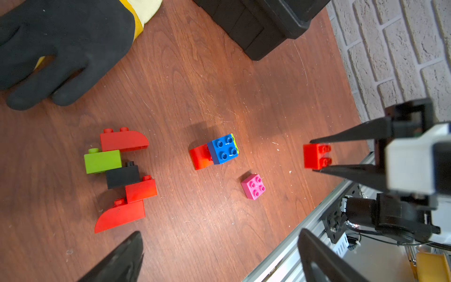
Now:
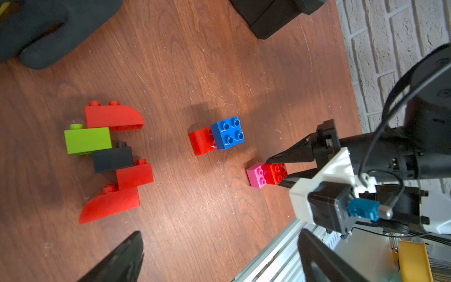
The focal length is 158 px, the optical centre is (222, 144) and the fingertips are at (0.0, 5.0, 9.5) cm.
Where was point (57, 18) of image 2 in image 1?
[80, 64]
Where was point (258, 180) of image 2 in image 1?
[251, 193]
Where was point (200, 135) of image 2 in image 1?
[200, 152]
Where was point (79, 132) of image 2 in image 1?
[96, 155]
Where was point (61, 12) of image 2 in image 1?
[83, 60]
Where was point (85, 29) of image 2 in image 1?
[101, 70]
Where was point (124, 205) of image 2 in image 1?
[132, 217]
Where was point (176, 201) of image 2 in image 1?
[179, 212]
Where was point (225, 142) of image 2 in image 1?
[220, 158]
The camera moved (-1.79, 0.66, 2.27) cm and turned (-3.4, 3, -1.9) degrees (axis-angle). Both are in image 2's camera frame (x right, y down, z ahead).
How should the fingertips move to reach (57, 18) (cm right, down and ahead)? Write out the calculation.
Match in image 1: (80, 64)
Lens distortion: small
Corrected for the turn = (80, 64) rotated by (3.4, -3, 1.9) degrees = (62, 42)
Parallax in y = 42 - 18 = 24 px
Pixels from centre = 42 - 144 = -102 px
Depth = (focal length * move down - pixels from centre * move ahead) / parallax = (158 * 0.66 - (-102) * 2.27) / 24 = (104.28 - (-231.54)) / 24 = 335.82 / 24 = 14.0 cm
Right of the camera: about -14.6 cm
Down from the camera: about -10.5 cm
Offset = (right, down, depth) - fingertips = (-14.6, -10.5, 14.0) - (0.0, 5.0, 9.5) = (-14.6, -15.5, 4.5) cm
If I closed now, would that point be between the fingertips? no
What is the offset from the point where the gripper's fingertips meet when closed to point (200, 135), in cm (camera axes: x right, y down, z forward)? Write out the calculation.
Match in image 1: (200, 152)
Lens distortion: small
Corrected for the turn = (200, 152) rotated by (3.4, -3, 1.9) degrees = (191, 142)
Parallax in x = 191 - 200 = -9 px, too small to triangulate
Depth by eye: about 21.4 cm
Right of the camera = (x - centre x) * depth / focal length = (200 - 222) * 21.4 / 158 = -3.0 cm
Down from the camera = (y - centre y) * depth / focal length = (135 - 144) * 21.4 / 158 = -1.2 cm
Offset = (right, down, depth) - fingertips = (-3.0, -1.2, 21.4) - (0.0, 5.0, 9.5) = (-3.0, -6.2, 11.9) cm
If I closed now, would that point be between the fingertips? no
